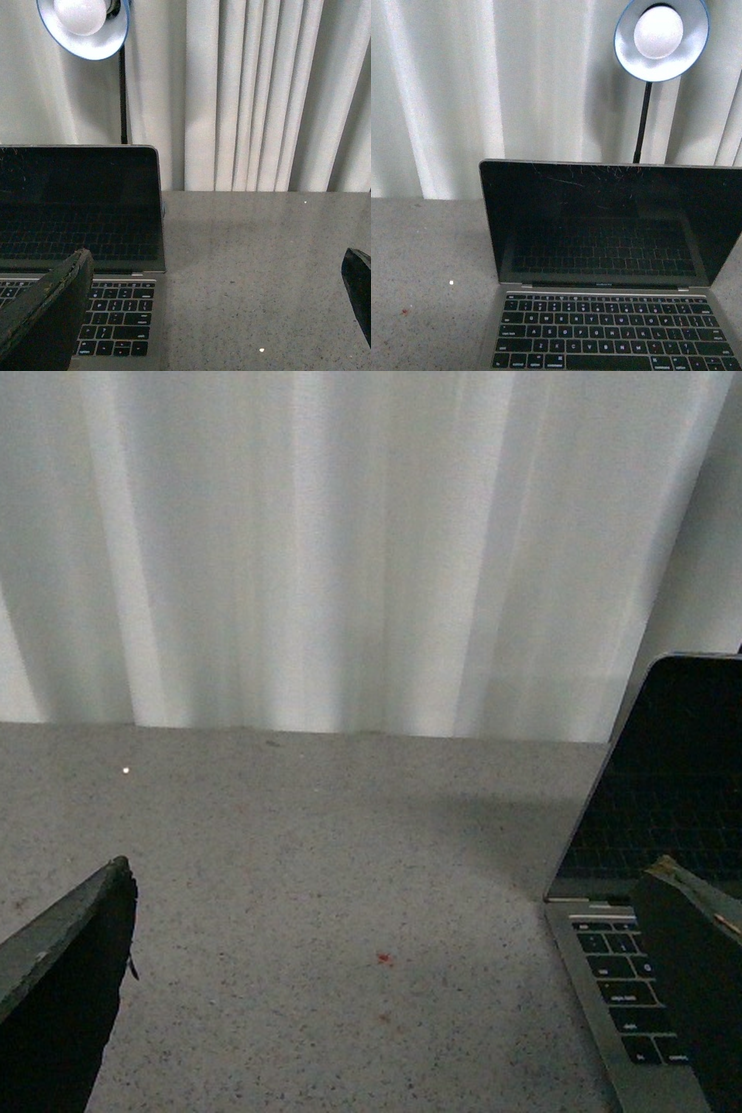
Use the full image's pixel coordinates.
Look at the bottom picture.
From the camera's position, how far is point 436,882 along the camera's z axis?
0.467 meters

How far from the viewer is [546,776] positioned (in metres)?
0.612

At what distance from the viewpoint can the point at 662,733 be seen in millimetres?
349

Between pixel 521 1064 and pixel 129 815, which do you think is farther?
pixel 129 815

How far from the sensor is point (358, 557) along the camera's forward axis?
22.24 inches

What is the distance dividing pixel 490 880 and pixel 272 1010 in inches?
7.71

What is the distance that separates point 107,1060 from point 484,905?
265mm

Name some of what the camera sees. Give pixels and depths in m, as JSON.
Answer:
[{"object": "laptop", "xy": [702, 819], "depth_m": 0.396}]

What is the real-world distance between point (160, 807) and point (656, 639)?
51.1 cm

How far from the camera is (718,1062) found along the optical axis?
0.278 feet

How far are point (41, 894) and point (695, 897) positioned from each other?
438 millimetres

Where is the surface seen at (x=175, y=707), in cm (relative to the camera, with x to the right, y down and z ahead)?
(-20.0, -3.5, 61.8)

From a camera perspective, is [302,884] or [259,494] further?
[259,494]

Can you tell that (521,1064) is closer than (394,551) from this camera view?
Yes

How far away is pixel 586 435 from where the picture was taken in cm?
53.1

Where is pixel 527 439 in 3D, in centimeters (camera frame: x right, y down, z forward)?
(12.8, -24.8, 51.7)

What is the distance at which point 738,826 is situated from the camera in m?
0.402

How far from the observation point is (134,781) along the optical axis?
0.545 m
